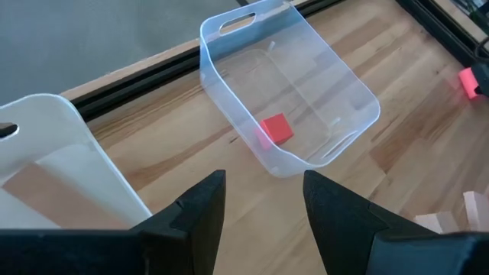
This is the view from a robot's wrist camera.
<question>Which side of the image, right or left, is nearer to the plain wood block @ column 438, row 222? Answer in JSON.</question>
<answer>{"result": "right"}</answer>
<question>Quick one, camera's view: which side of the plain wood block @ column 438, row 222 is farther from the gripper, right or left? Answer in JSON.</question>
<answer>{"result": "right"}</answer>
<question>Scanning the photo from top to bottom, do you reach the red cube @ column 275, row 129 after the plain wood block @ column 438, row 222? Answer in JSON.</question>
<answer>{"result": "no"}</answer>
